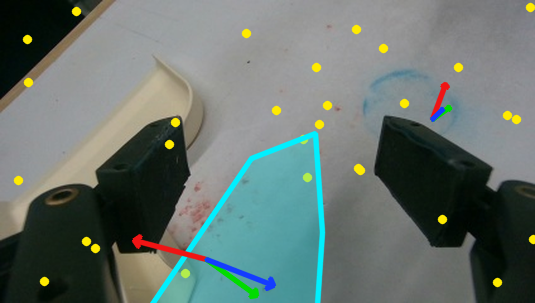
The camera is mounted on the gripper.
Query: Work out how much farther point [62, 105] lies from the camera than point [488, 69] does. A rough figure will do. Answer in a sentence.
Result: The additional distance from the camera to point [62, 105], beyond point [488, 69], is 6 inches.
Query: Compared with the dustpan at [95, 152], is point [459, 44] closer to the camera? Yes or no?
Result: Yes.
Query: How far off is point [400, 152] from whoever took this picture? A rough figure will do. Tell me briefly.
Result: Point [400, 152] sits 3 inches from the camera.
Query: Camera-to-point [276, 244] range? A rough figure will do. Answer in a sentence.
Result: From the viewpoint of this photo, point [276, 244] is 5 inches away.
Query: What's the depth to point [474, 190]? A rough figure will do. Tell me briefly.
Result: The distance from the camera to point [474, 190] is 3 inches.
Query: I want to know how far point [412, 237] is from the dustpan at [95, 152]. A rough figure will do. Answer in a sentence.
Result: In the real scene, point [412, 237] and the dustpan at [95, 152] are separated by 9 inches, point to point.
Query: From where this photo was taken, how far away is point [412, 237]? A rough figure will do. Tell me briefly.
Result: The depth of point [412, 237] is 5 inches.
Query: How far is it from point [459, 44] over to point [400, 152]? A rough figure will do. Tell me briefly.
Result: The distance of point [459, 44] from point [400, 152] is about 4 inches.
